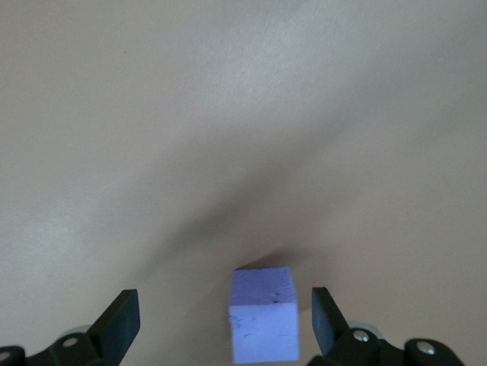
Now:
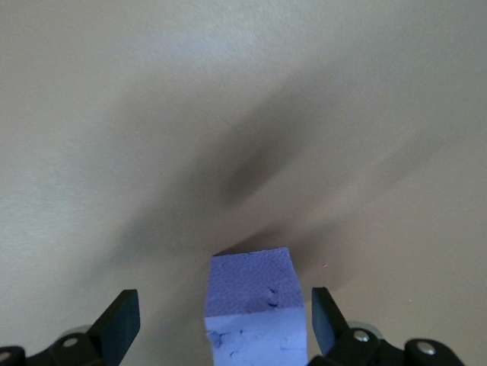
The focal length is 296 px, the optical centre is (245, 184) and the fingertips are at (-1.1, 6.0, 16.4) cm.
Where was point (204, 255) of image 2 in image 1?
[228, 269]
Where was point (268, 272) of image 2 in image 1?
[274, 282]
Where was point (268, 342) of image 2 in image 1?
[271, 329]
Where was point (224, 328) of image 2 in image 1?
[241, 315]
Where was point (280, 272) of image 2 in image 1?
[282, 282]
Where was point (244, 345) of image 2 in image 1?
[254, 330]
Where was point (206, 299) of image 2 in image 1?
[230, 296]
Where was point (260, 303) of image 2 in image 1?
[267, 300]
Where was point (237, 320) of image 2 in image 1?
[250, 310]
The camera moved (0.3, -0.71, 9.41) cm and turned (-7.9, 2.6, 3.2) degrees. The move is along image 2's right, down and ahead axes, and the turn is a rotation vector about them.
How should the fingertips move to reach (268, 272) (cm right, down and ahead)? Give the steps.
In image 1: (274, 282)
Lens distortion: small
Corrected for the turn = (274, 282) rotated by (7.9, -2.6, -3.2) degrees = (264, 237)
Parallax in y = 237 - 272 = -35 px
Pixels from centre = 237 - 184 = 53 px
Depth = (focal length · move down - pixels from centre · move ahead) / parallax = (296 · (-0.71) - 53 · 9.41) / (-35) = (-210.16 - 498.73) / (-35) = -708.89 / (-35) = 20.3 cm
Right of the camera = (x - centre x) · depth / focal length = (268 - 245) · 20.3 / 296 = 1.6 cm
Down from the camera = (y - centre y) · depth / focal length = (272 - 184) · 20.3 / 296 = 6.0 cm
From the fingertips = (right, down, depth) - fingertips = (1.6, 6.0, 20.3) - (-1.1, 6.0, 16.4) = (2.7, 0.0, 3.9) cm
Between the fingers? no
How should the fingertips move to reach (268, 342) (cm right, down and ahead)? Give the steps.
In image 1: (271, 329)
Lens distortion: small
Corrected for the turn = (271, 329) rotated by (7.9, -2.6, -3.2) degrees = (263, 280)
Parallax in y = 280 - 342 = -62 px
Pixels from centre = 280 - 184 = 96 px
Depth = (focal length · move down - pixels from centre · move ahead) / parallax = (296 · (-0.71) - 96 · 9.41) / (-62) = (-210.16 - 903.36) / (-62) = -1113.52 / (-62) = 18.0 cm
Right of the camera = (x - centre x) · depth / focal length = (268 - 245) · 18.0 / 296 = 1.4 cm
Down from the camera = (y - centre y) · depth / focal length = (342 - 184) · 18.0 / 296 = 9.6 cm
From the fingertips = (right, down, depth) - fingertips = (1.4, 9.6, 18.0) - (-1.1, 6.0, 16.4) = (2.5, 3.6, 1.6) cm
Between the fingers? no
